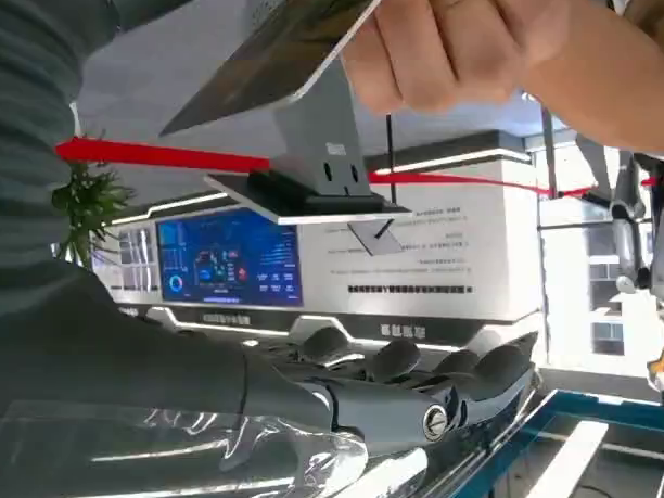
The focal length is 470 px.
sensor-to-spot at pixel [497, 220] distance ... 5.1 m
camera-nearest of the spot at pixel [358, 195] and the spot at pixel [499, 165] ... the spot at pixel [358, 195]
the spot at pixel [294, 117] z distance from camera ... 1.2 m
the spot at pixel [498, 143] distance to camera ... 5.0 m
